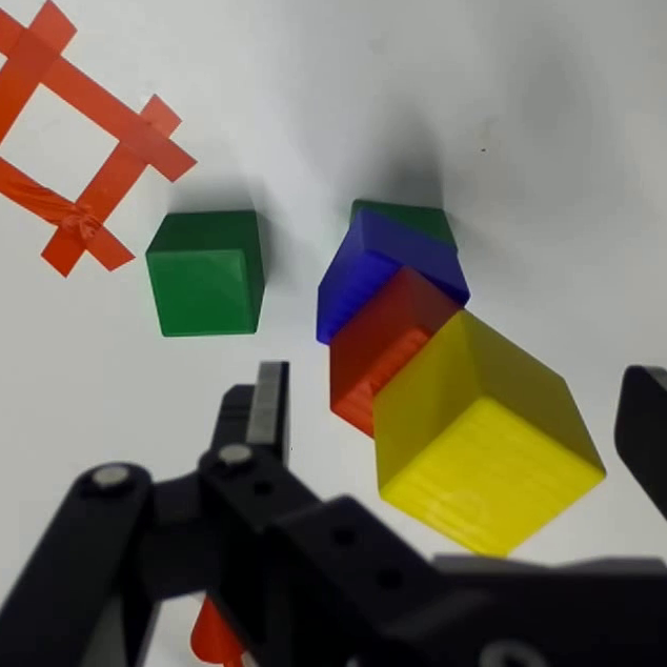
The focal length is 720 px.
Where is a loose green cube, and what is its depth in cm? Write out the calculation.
Pixel: (206, 281)
Edge pixels: (202, 210), (209, 336)
Size in pixels = sqrt((209 - 202)^2 + (336 - 210)^2) = 126 px
Actual size: about 6.7 cm
Depth = focal length * actual size / size in pixels = 720 * 6.7 / 126 = 38.3 cm
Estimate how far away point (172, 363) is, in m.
0.440
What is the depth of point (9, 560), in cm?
53.3
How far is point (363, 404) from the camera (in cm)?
26.0
